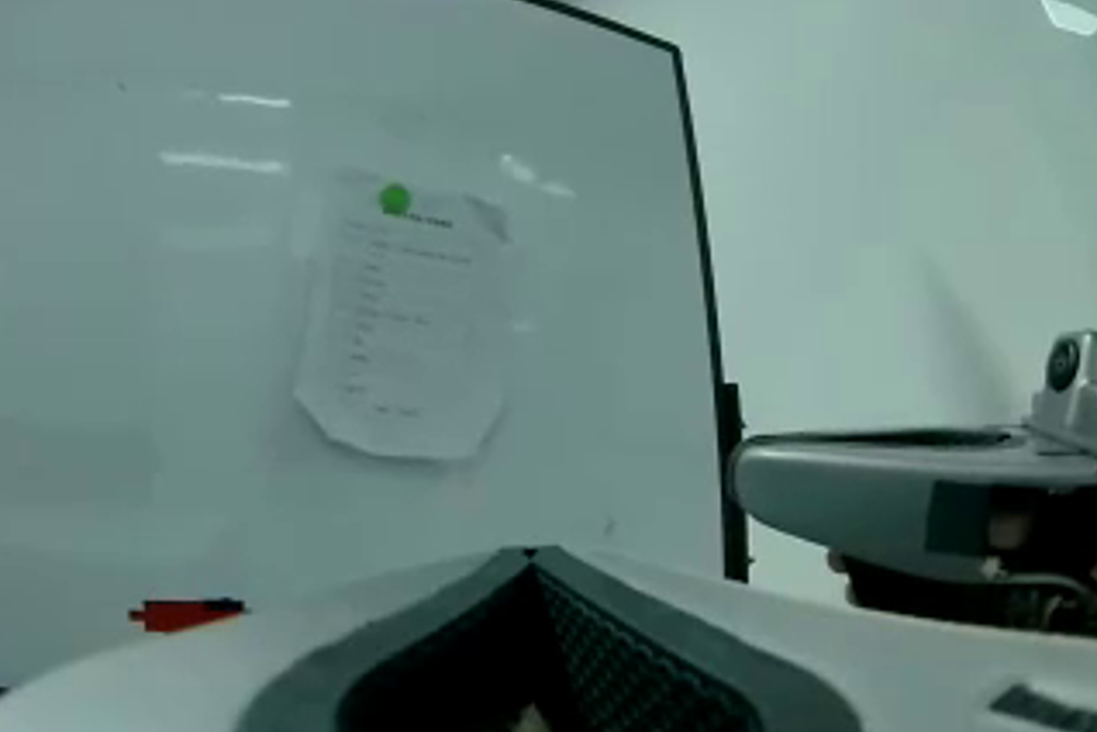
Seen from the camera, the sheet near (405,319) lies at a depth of 55 centimeters.
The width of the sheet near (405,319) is 22 centimeters.
